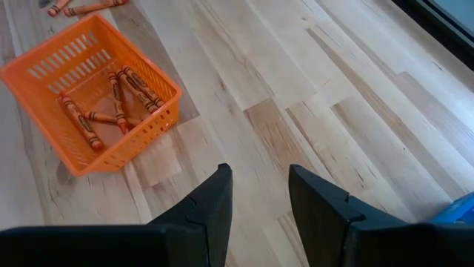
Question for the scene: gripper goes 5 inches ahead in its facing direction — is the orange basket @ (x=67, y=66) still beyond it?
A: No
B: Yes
B
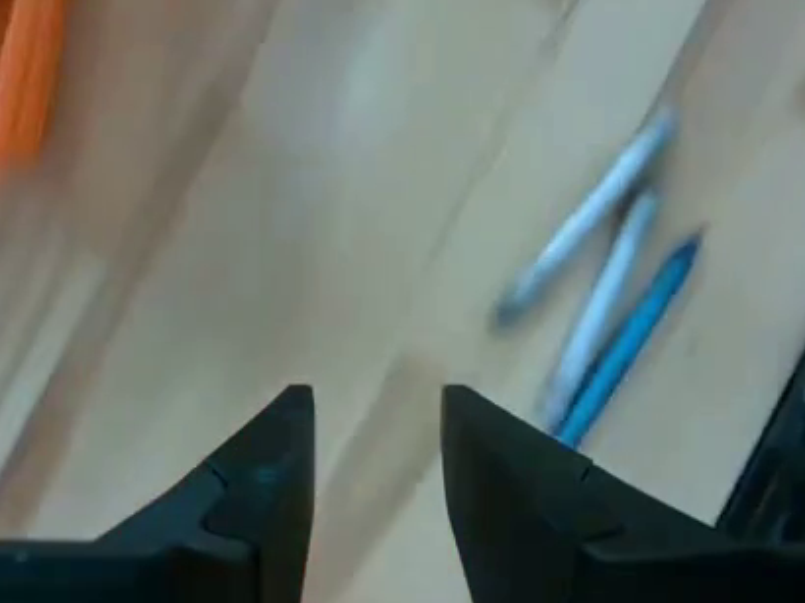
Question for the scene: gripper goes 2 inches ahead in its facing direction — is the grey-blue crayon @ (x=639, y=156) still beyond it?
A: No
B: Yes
B
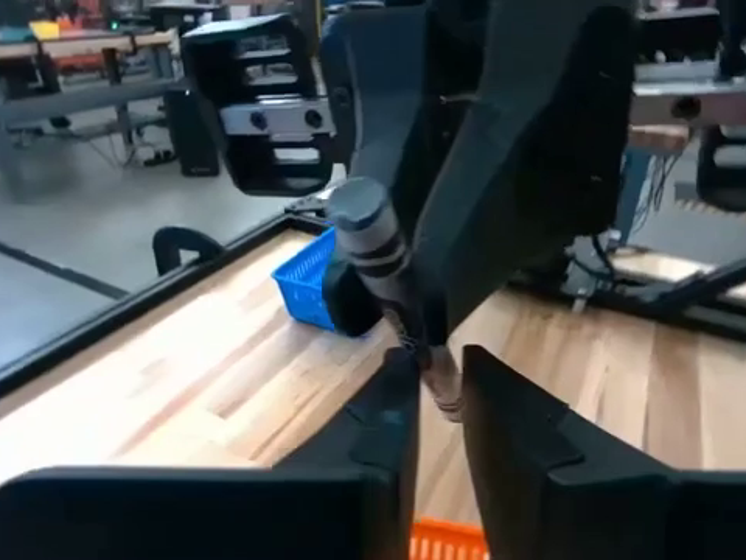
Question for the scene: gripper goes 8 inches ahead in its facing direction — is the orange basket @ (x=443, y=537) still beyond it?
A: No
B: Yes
A
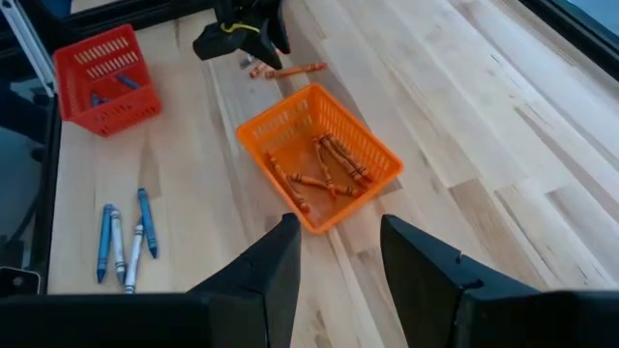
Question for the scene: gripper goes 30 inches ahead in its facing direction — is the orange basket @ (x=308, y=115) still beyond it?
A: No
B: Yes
A
